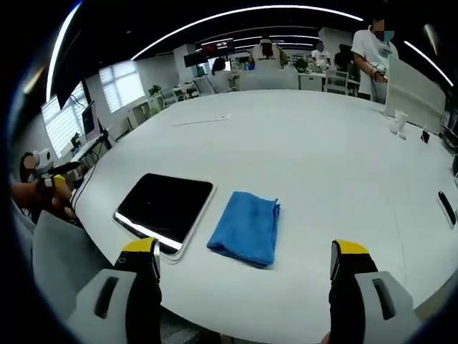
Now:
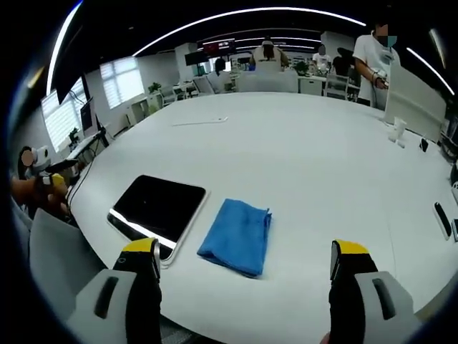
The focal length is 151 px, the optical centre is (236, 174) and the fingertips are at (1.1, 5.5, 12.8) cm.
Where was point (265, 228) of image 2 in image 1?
[275, 219]
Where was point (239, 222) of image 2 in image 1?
[248, 214]
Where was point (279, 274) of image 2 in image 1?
[289, 265]
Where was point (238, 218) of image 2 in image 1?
[247, 210]
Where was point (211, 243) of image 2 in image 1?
[221, 235]
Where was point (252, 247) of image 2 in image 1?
[262, 238]
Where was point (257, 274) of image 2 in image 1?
[268, 264]
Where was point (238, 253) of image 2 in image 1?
[248, 244]
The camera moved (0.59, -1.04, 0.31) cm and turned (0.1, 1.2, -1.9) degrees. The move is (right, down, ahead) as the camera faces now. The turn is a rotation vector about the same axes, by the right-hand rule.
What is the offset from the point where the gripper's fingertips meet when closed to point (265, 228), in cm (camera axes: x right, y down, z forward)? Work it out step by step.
Match in image 1: (275, 219)
Lens distortion: small
Corrected for the turn = (275, 219) rotated by (-0.1, -1.2, 1.9) degrees = (270, 220)
Shift in y = 220 − 228 = -8 px, too small to triangulate
Depth by eye ≈ 19.2 cm
Right of the camera ≈ 3.9 cm
Down from the camera ≈ 7.4 cm
Offset = (right, down, depth) − fingertips = (3.9, 7.4, 19.2) − (1.1, 5.5, 12.8) = (2.8, 1.9, 6.4) cm
Is that point where the fingertips would close? no
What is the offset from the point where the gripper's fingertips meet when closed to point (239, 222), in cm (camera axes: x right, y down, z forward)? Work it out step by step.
Match in image 1: (248, 214)
Lens distortion: small
Corrected for the turn = (248, 214) rotated by (-0.1, -1.2, 1.9) degrees = (243, 215)
Shift in y = 215 − 222 = -7 px, too small to triangulate
Depth by eye ≈ 19.9 cm
Right of the camera ≈ 0.4 cm
Down from the camera ≈ 6.6 cm
Offset = (right, down, depth) − fingertips = (0.4, 6.6, 19.9) − (1.1, 5.5, 12.8) = (-0.7, 1.1, 7.1) cm
Is that point where the fingertips would close? no
